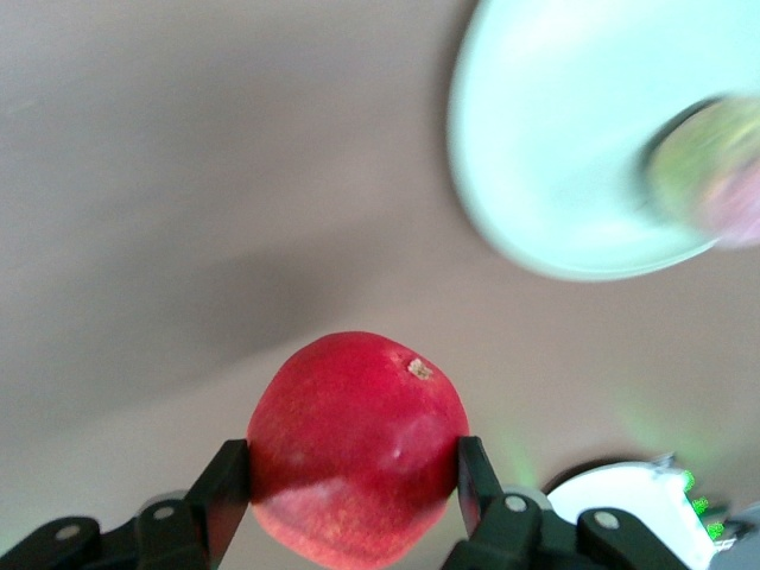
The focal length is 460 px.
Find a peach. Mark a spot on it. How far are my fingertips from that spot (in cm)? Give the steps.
Where the fingertips would meet: pixel (352, 454), depth ≈ 16.4 cm
Peach: pixel (713, 178), depth ≈ 23.3 cm
Ahead = object depth − fingertip depth = 23.3 − 16.4 = 6.9 cm
Right of the fingertips ≈ 18.0 cm
Down from the fingertips ≈ -11.5 cm
Distance = √(ahead² + right² + down²) = √(6.9² + 18.0² + (-11.5)²) = 22.4 cm
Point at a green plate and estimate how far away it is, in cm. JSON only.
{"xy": [558, 156], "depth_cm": 26.6}
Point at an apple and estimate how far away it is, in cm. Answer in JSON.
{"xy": [358, 445], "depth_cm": 12.9}
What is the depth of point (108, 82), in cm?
22.1
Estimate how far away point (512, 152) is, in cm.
26.0
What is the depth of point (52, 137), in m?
0.234
